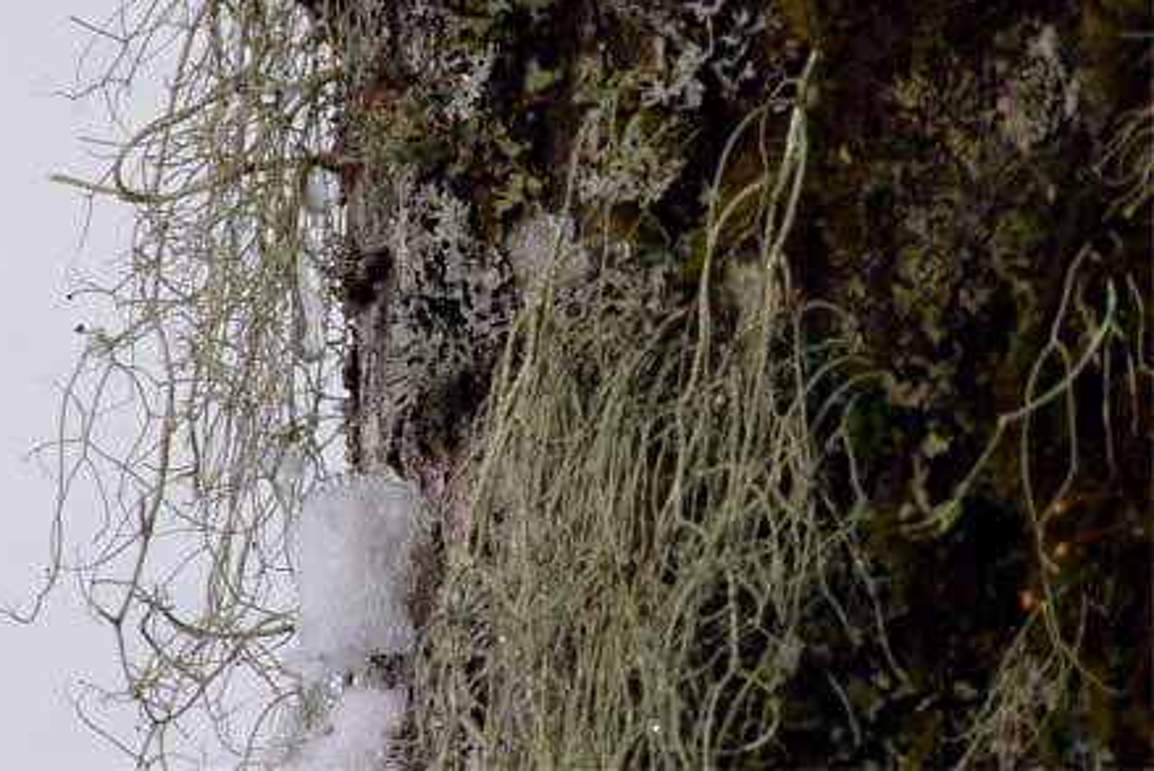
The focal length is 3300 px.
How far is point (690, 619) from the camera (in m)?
0.52
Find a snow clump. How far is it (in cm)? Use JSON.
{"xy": [356, 572], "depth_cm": 58.2}
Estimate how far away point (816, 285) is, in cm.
52.0
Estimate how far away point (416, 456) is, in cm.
57.8
